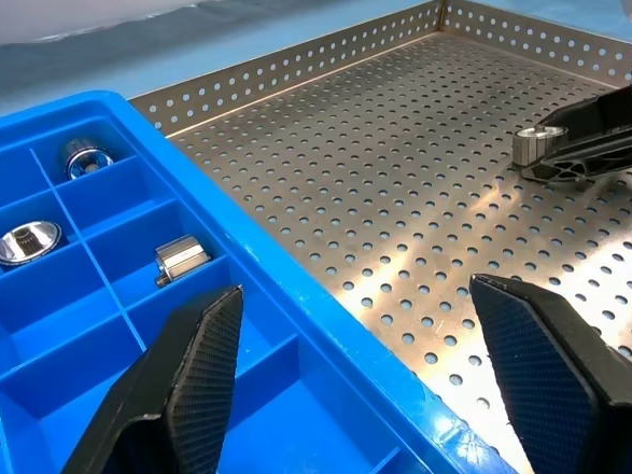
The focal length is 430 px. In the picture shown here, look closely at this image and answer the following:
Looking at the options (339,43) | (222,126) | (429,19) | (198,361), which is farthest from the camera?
(429,19)

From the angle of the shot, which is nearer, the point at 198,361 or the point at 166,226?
the point at 198,361

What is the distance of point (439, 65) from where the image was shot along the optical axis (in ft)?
1.443

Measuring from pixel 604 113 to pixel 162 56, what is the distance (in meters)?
0.437

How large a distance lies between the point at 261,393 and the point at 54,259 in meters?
0.126

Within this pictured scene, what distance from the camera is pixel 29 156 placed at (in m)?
0.276

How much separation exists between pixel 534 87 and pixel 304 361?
365 millimetres

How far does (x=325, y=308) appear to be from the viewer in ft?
0.523

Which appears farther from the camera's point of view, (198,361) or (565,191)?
(565,191)

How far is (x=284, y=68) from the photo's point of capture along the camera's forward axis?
40.1 cm

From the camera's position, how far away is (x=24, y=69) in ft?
1.491

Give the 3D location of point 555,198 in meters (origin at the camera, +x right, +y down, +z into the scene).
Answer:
(0.162, -0.026, 0.285)

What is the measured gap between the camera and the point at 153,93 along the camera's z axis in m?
0.340

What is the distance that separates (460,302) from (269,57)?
11.12 inches

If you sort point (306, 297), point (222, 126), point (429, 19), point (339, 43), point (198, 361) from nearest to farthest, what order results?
point (198, 361), point (306, 297), point (222, 126), point (339, 43), point (429, 19)

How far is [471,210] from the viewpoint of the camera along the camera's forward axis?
28.2 centimetres

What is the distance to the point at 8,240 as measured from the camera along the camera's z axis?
0.762 feet

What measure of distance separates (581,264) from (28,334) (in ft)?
1.008

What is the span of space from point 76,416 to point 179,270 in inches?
3.04

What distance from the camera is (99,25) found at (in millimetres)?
557

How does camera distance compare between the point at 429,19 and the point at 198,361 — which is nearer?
the point at 198,361

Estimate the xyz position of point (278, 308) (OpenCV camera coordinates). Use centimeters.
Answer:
(-1.6, 3.0, 17.7)

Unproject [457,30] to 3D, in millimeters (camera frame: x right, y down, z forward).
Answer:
(166, -243, 492)
